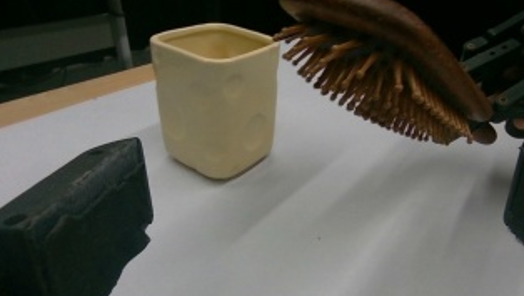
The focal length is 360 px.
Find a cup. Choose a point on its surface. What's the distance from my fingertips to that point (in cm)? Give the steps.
Where the fingertips would meet: at (334, 172), depth ≈ 11.2 cm
Cup: at (216, 97), depth ≈ 26.4 cm
Ahead = object depth − fingertip depth = 26.4 − 11.2 = 15.2 cm
Right of the fingertips ≈ -7.3 cm
Down from the fingertips ≈ -5.1 cm
Straight-line distance = √(ahead² + right² + down²) = √(15.2² + (-7.3)² + (-5.1)²) = 17.6 cm
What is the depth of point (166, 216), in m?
0.28
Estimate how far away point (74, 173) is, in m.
0.07
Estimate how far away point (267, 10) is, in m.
1.40
